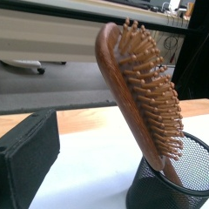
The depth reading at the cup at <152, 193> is 7.5 in.
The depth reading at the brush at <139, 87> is 5.2 in.
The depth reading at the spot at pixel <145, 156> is 6.3 in.
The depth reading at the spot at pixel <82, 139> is 13.1 in.
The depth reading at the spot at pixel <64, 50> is 52.3 in.
